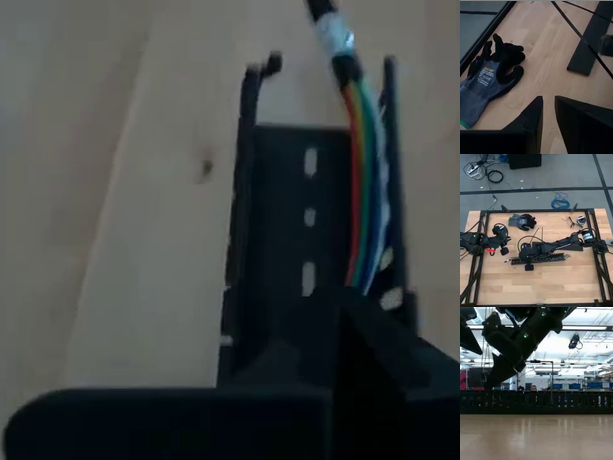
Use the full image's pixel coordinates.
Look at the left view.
* **dist the surface at (261, 179) to the surface at (450, 390):** 106 mm
* **depth at the surface at (52, 160):** 189 mm
* **the surface at (401, 133) depth estimate:** 183 mm
* **the surface at (451, 178) camera distance:** 175 mm
* **camera range to the surface at (224, 238):** 173 mm
* **distance from camera to the surface at (450, 390):** 53 mm
